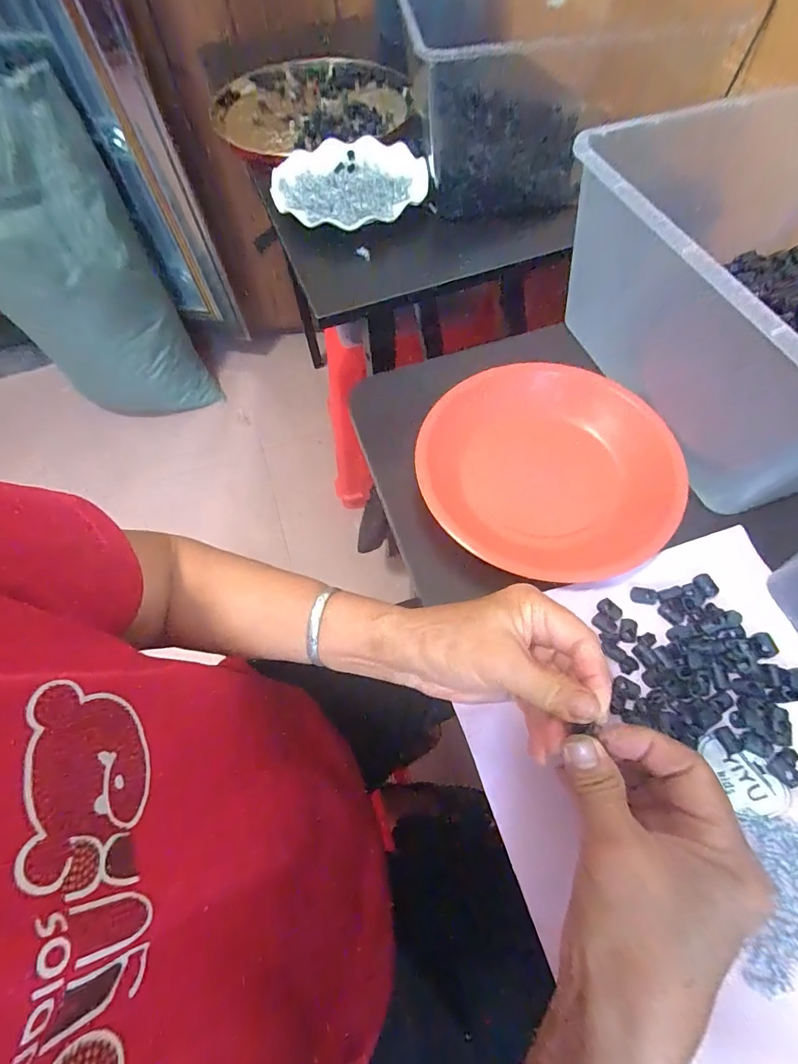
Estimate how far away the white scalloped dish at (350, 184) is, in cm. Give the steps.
Opposite edges: (270, 189), (430, 179)
Actual span ≈ 19.3 cm
Span in the image = sqrt((430 - 270)^2 + (189 - 179)^2) = 160 px
Focal length ≈ 450 px
Depth = focal length * actual span / span in the image = 450 * 19.3 / 160 = 54.3 cm
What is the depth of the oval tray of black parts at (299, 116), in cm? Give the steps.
Opposite edges: (213, 125), (409, 87)
Actual span ≈ 30.7 cm
Span in the image = sqrt((409 - 213)^2 + (125 - 87)^2) = 200 px
Depth = focal length * actual span / span in the image = 450 * 30.7 / 200 = 69.1 cm
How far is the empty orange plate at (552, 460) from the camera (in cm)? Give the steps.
Opposite edges: (415, 472), (688, 472)
Actual span ≈ 21.4 cm
Span in the image = 688 - 415 = 273 px
Depth = focal length * actual span / span in the image = 450 * 21.4 / 273 = 35.3 cm
